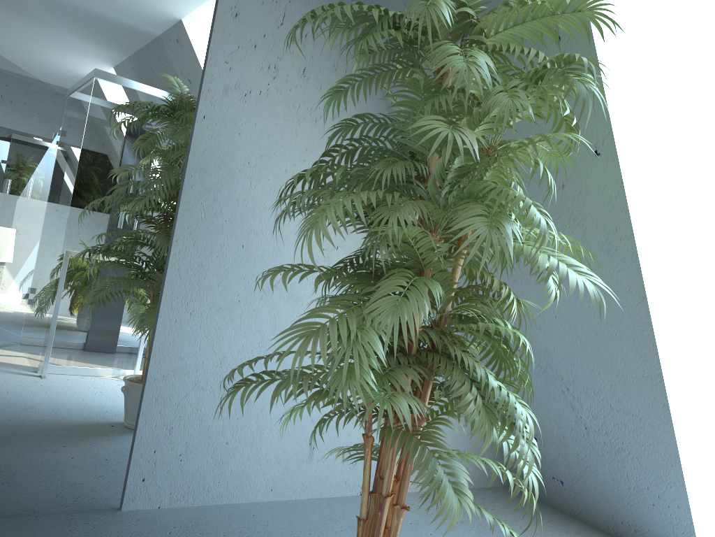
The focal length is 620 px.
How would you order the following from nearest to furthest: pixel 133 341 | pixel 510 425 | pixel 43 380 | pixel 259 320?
pixel 510 425
pixel 43 380
pixel 133 341
pixel 259 320

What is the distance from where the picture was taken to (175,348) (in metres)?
2.42

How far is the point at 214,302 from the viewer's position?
8.19 feet

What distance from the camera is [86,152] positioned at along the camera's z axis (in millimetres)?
2188

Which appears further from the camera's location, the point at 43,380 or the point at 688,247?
the point at 688,247

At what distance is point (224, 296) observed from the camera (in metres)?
2.52

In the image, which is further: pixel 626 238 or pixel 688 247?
pixel 688 247

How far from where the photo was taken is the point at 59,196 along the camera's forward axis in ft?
7.06

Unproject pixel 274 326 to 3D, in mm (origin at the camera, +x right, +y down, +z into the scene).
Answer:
(-355, 247, 2658)

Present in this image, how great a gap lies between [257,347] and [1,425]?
3.15ft

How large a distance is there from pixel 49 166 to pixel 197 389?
1.00 metres

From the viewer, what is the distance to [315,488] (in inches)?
113

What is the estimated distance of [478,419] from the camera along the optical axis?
1484 mm

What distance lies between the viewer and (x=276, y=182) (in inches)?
102

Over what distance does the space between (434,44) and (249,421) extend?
1756mm

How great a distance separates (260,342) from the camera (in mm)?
2629

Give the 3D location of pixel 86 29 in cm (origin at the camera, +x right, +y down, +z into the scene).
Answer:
(-94, -83, 215)

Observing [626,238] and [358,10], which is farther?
[626,238]

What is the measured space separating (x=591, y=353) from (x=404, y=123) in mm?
1467

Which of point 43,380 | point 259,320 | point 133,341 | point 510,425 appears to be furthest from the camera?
point 259,320

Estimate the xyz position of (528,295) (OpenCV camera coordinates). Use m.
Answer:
(0.76, 0.12, 2.73)

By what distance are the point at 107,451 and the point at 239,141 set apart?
1.29 m

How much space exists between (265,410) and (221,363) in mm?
304
